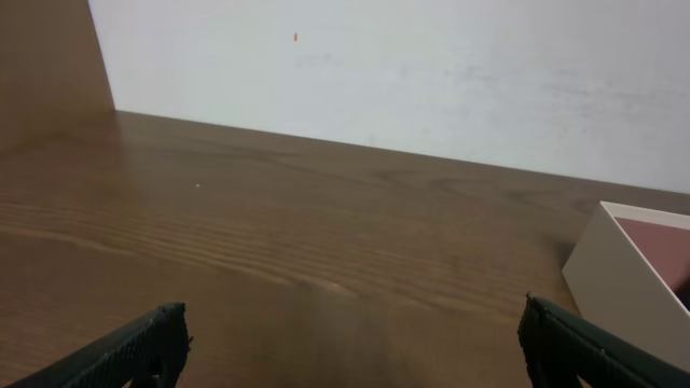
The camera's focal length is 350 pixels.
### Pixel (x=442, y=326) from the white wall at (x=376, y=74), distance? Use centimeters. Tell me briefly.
Roughly 40.1 centimeters.

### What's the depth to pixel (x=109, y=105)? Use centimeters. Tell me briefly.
About 66.1 centimeters.

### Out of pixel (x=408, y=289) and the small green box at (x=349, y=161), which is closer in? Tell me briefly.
I can't tell, because I don't see any small green box.

